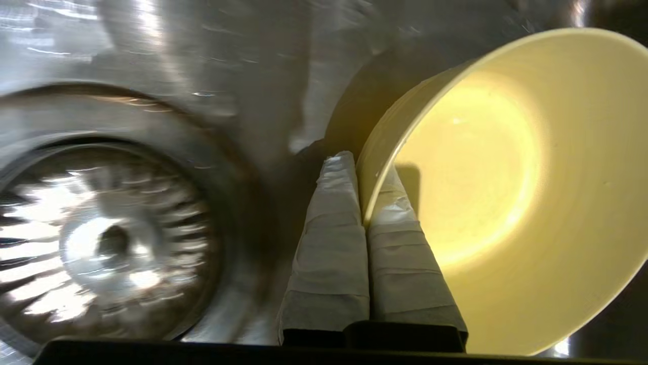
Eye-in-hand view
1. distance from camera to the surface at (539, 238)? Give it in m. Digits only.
0.172
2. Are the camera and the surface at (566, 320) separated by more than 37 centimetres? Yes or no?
No.
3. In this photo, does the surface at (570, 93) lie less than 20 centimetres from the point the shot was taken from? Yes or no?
Yes.
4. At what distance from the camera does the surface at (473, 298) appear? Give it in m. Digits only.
0.173
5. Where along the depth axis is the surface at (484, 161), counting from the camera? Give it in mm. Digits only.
176
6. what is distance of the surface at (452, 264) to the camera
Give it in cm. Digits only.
18.5
